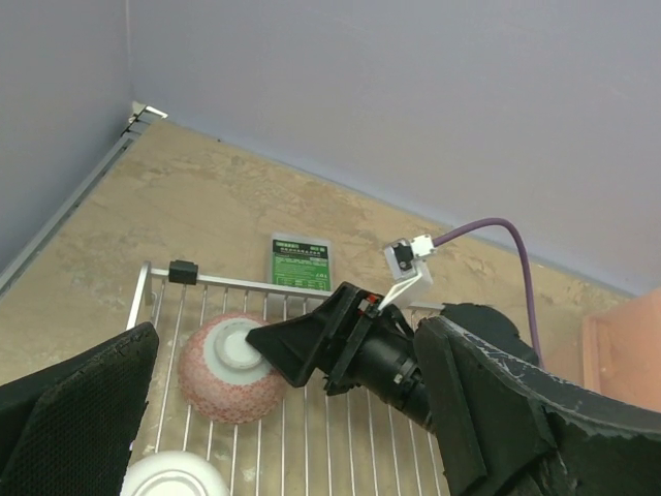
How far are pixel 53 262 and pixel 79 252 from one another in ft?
0.100

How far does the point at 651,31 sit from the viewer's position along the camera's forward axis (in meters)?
0.524

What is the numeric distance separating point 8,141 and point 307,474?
0.488m

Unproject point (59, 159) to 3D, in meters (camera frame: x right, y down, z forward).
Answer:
(-0.362, -0.118, 0.578)

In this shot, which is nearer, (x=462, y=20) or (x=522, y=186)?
(x=462, y=20)

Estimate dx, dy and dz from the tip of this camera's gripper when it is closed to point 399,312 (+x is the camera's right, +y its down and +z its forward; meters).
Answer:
(0.072, 0.030, 0.243)

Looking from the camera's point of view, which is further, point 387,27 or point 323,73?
point 323,73

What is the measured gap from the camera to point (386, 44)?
0.592 m

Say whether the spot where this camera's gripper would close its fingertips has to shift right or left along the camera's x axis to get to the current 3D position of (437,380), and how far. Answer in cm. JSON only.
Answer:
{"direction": "right", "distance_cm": 4.3}

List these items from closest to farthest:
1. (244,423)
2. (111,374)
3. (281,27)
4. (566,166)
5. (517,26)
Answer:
(111,374) → (244,423) → (517,26) → (281,27) → (566,166)

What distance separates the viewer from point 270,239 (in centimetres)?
63.5

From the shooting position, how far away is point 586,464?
6.2cm

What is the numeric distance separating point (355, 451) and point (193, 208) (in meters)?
0.386

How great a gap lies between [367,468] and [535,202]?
491 millimetres

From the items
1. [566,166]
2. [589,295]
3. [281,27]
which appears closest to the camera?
[281,27]

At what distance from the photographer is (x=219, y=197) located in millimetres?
655

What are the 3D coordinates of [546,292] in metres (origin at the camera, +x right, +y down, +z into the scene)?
(0.355, 0.074, 0.735)

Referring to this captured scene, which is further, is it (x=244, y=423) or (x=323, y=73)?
(x=323, y=73)

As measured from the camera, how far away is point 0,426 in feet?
0.225

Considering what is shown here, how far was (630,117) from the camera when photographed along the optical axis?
0.598 metres

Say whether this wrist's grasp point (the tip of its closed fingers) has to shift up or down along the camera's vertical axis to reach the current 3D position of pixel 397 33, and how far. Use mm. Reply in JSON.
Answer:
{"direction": "up", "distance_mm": 304}

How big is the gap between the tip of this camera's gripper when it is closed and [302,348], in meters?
0.248

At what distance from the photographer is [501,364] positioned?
10.0 centimetres

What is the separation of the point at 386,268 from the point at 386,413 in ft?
0.715

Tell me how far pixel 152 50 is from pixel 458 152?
489mm

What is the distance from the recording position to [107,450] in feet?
0.346

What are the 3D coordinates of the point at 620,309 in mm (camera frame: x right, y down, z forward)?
(344, 73, 532)
